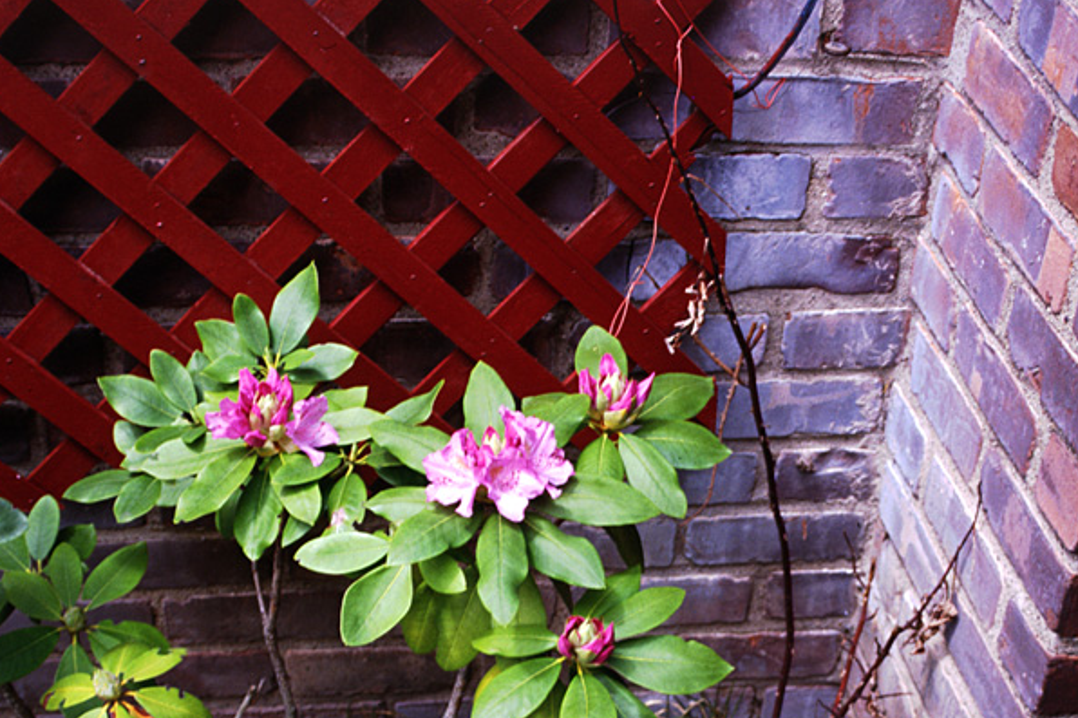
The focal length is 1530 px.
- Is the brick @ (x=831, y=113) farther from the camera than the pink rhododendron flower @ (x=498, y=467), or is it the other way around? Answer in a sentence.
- Of the two, the brick @ (x=831, y=113) and the pink rhododendron flower @ (x=498, y=467), the farther is the brick.
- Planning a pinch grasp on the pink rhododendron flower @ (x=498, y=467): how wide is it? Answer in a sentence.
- A gripper closing on the pink rhododendron flower @ (x=498, y=467) needs an opening of about 0.12 meters.
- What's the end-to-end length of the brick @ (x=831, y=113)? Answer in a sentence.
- The estimate for the length of the brick @ (x=831, y=113) is 0.19 meters.
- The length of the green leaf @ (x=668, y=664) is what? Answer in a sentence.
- Physically, the green leaf @ (x=668, y=664) is about 0.11 meters in length.
